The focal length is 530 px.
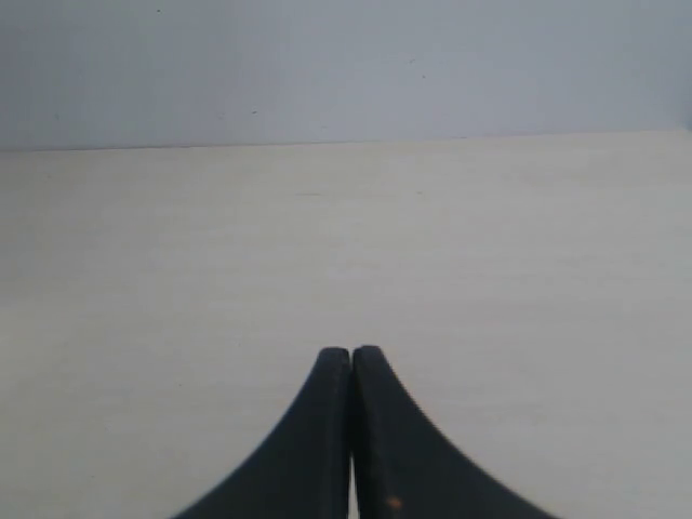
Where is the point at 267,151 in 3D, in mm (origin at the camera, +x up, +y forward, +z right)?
(108, 653, -94)

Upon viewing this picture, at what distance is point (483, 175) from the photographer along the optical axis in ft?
1.915

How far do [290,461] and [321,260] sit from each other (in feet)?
1.282

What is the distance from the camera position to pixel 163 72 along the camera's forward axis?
0.633 meters

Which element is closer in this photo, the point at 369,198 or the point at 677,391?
the point at 677,391

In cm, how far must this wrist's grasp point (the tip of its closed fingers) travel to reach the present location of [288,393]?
23.7

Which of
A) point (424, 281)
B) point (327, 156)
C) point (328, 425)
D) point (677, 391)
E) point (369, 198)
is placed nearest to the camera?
point (328, 425)

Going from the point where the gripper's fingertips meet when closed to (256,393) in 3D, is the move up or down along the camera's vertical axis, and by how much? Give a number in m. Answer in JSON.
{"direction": "down", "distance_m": 0.065}

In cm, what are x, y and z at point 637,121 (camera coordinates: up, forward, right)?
(13.9, 63.3, 34.5)

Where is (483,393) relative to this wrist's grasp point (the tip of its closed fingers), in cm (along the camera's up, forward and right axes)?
(-6.3, 21.9, 8.7)

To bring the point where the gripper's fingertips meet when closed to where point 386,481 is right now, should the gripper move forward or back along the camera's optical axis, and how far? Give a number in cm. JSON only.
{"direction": "back", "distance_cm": 5.2}

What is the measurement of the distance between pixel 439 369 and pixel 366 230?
179 mm

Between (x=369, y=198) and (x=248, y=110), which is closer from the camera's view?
(x=369, y=198)

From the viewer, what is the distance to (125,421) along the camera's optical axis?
0.331m

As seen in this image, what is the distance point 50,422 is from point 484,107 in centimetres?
53.3

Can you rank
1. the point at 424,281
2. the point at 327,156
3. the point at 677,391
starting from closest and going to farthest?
the point at 677,391 → the point at 424,281 → the point at 327,156

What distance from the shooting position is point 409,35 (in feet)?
1.937

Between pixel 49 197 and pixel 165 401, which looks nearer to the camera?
pixel 165 401

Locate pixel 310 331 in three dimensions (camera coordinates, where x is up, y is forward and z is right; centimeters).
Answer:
(-6.7, 39.1, -2.5)

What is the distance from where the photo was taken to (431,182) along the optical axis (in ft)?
1.891

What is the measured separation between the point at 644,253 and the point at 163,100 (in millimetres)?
545

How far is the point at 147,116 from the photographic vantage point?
26.21 inches

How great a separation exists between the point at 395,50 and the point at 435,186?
164mm

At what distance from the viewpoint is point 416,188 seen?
56.5 cm

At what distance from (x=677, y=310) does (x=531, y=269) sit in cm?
10.5

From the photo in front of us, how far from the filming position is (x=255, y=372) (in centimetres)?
36.0

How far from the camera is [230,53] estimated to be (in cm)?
61.5
